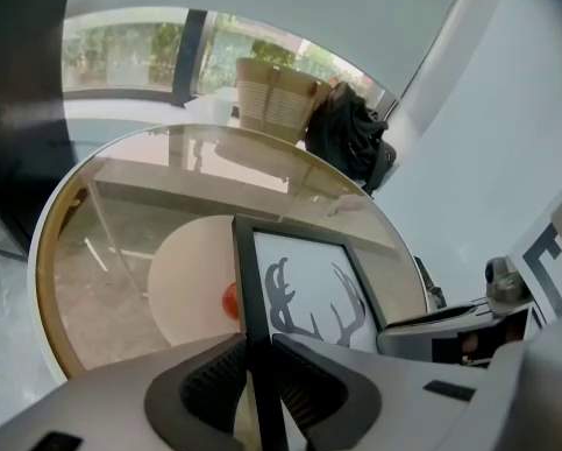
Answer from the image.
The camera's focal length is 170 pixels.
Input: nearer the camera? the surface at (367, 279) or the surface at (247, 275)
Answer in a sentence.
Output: In the depth comparison of the surface at (367, 279) and the surface at (247, 275), the closer one is the surface at (247, 275).
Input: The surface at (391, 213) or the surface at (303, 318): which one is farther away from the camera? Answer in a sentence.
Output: Between the surface at (391, 213) and the surface at (303, 318), the one lying at greater depth is the surface at (391, 213).
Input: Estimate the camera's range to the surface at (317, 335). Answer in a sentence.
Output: The camera is separated from the surface at (317, 335) by 125 mm.
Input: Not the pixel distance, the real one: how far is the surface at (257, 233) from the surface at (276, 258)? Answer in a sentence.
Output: The real-world distance between the surface at (257, 233) and the surface at (276, 258) is approximately 27 mm.
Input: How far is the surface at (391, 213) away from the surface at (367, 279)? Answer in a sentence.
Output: The vector from the surface at (391, 213) to the surface at (367, 279) has a length of 842 mm.
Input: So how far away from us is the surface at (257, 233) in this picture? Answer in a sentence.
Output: The surface at (257, 233) appears at a camera distance of 151 mm.
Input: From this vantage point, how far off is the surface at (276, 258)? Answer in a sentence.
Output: The image puts the surface at (276, 258) at a depth of 146 mm.
